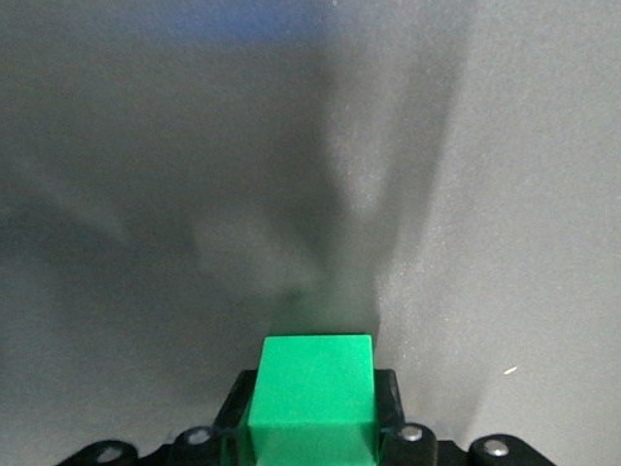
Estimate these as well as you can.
I'd like the distance from the camera to point (56, 287). (Unit: millimeters) Just the number.

148

How far off is point (223, 309) from whoever took this picture? (Unit: millimeters) Just the number.

155

Which object lies further away from the lens, point (457, 54) or point (234, 392)?

point (234, 392)

Point (596, 141) vs point (534, 413), which is nearer the lens?

point (596, 141)

Estimate how far point (534, 413) lies from point (237, 457) in the physical scene. (Unit: millimeters) Just the number.

128

For this image, determine the depth of point (237, 457). (Unit: millimeters) Just the number.

127

Between point (56, 287) and point (223, 309), how far is it? (Unit: millimeters) Just the number.

48

